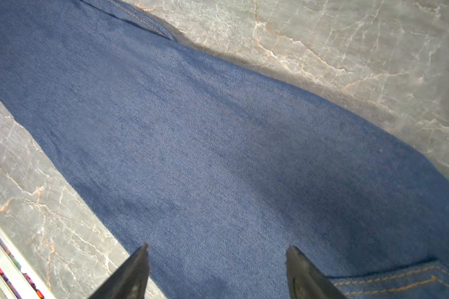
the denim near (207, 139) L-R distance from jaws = 6 mm left
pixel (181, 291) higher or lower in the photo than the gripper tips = lower
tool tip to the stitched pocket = 167 mm
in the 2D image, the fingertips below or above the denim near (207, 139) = below
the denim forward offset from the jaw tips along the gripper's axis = 116 mm
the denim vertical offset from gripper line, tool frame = 16 mm up
